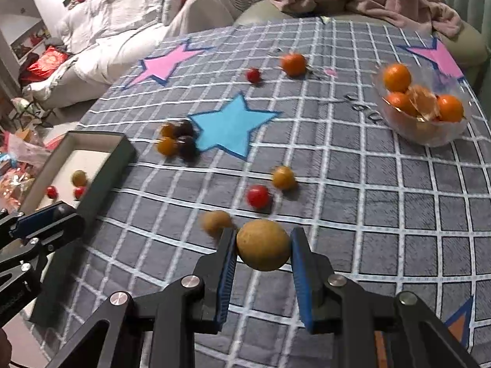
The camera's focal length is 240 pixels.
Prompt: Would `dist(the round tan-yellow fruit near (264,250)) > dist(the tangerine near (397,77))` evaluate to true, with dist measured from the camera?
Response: No

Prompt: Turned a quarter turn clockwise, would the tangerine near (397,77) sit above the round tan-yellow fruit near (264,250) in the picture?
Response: No

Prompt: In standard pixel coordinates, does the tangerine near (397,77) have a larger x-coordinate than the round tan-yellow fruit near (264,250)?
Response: Yes

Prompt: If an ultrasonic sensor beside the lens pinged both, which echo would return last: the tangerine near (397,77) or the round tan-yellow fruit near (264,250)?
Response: The tangerine

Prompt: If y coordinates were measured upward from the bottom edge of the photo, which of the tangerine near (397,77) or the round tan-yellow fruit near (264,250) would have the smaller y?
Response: The round tan-yellow fruit

